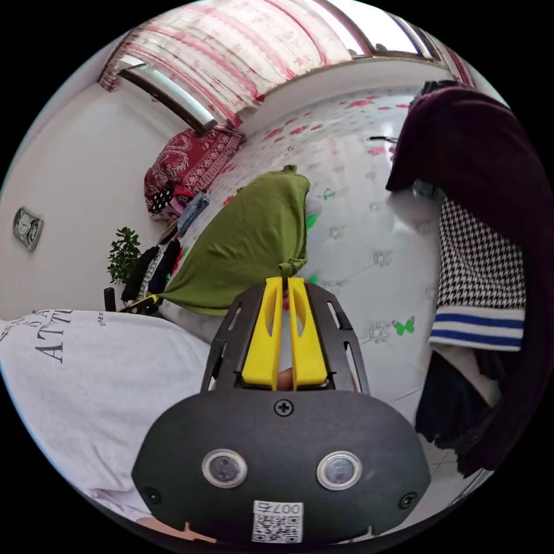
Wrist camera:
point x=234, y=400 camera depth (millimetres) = 47
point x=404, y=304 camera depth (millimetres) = 291
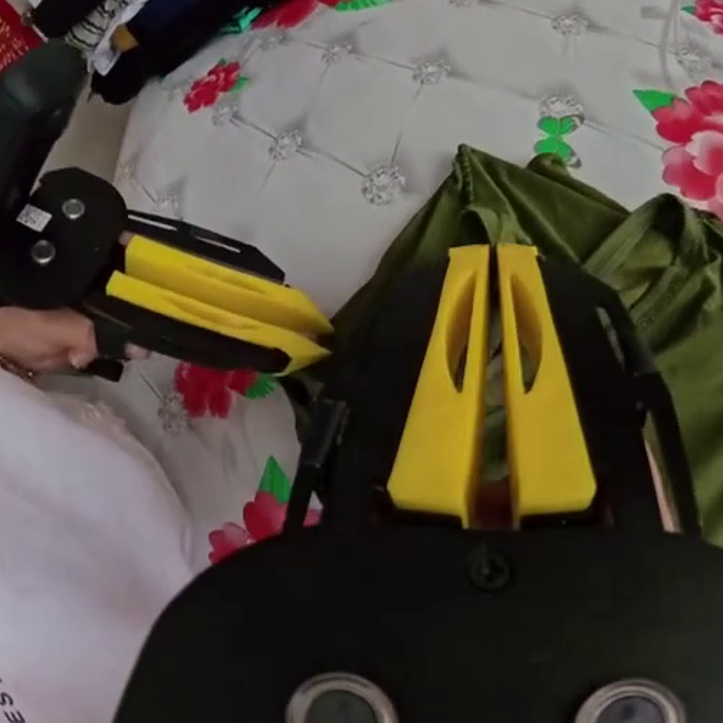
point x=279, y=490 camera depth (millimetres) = 336
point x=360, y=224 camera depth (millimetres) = 353
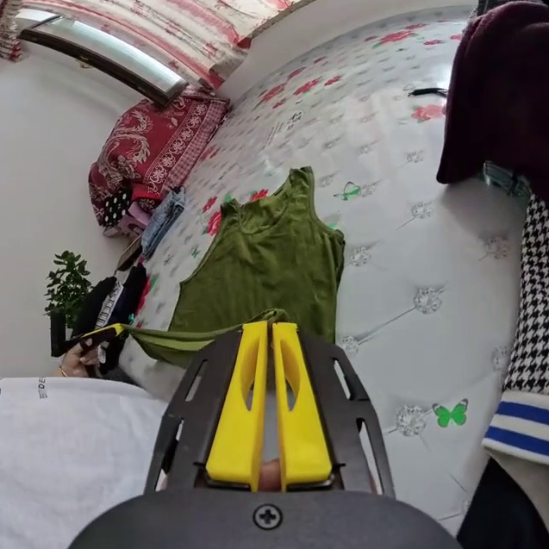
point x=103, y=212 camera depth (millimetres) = 2008
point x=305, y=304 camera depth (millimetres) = 484
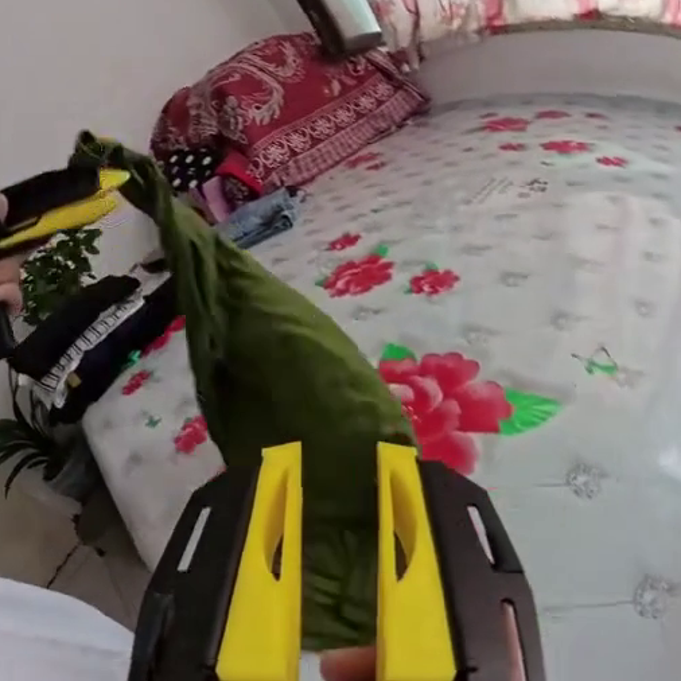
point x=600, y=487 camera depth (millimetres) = 371
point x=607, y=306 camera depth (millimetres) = 595
